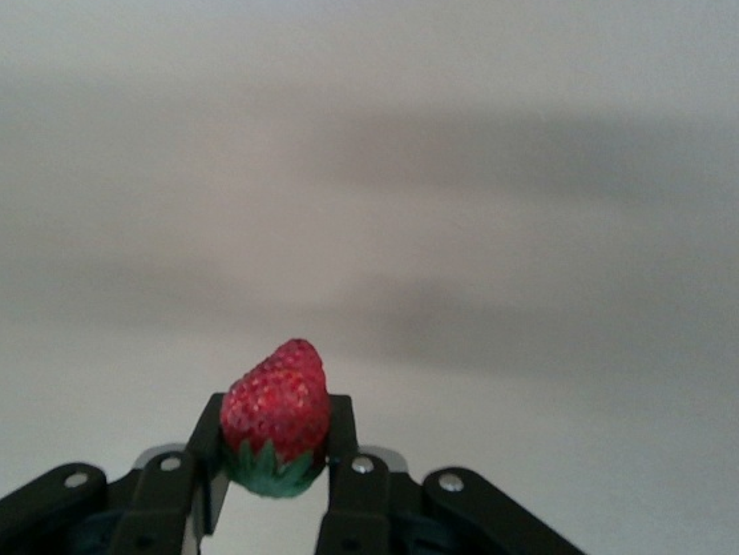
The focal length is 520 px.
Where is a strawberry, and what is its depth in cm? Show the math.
Position in the image: (277, 409)
Edges: (275, 350), (275, 497)
Apparent size = 497 − 350 = 147 px
Real size ≈ 3.9 cm
Distance = focal length × real size ÷ apparent size = 520 × 3.9 ÷ 147 = 13.8 cm
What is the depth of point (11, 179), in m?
0.239
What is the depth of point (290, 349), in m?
0.151
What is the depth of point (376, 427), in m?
0.274
